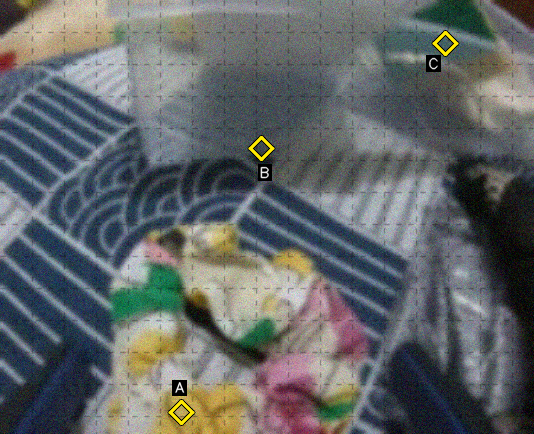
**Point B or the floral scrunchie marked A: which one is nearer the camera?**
The floral scrunchie marked A

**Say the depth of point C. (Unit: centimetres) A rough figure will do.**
13 centimetres

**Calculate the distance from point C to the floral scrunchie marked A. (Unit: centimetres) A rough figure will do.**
16 centimetres

